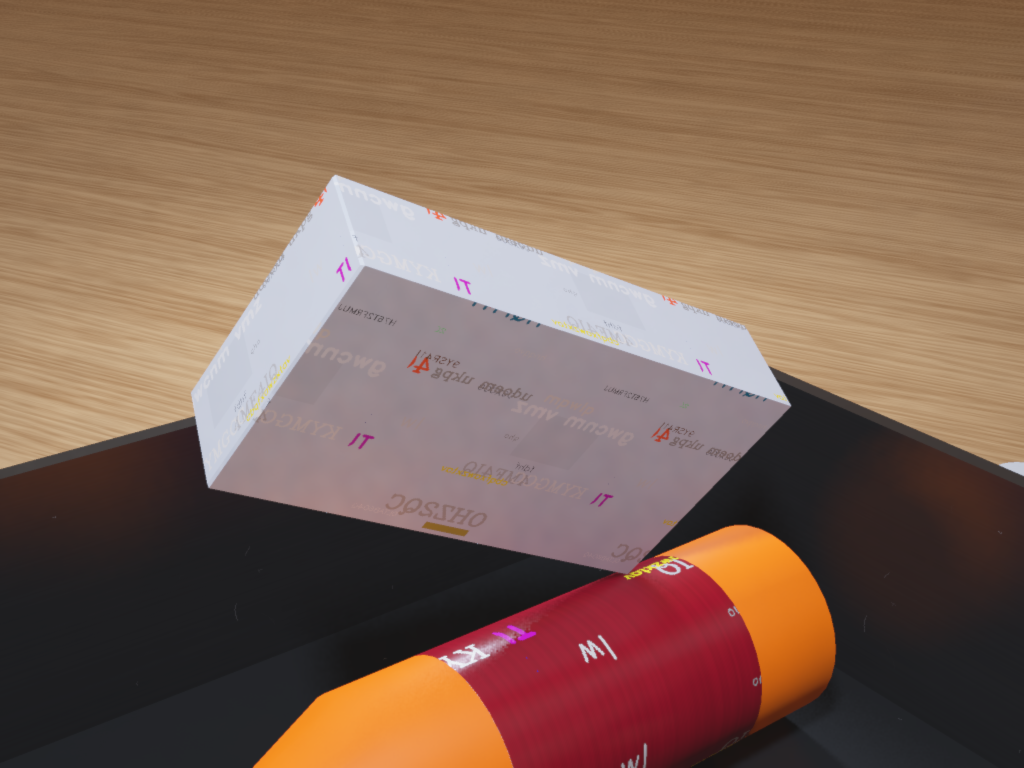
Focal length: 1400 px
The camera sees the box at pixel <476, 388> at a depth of 16.7 inches.
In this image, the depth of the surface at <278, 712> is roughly 22.2 inches.
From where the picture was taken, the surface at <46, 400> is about 33.2 inches away.
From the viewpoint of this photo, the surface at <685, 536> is 25.7 inches away.
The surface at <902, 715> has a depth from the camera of 22.2 inches.
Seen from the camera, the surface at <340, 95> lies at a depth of 64.0 inches.
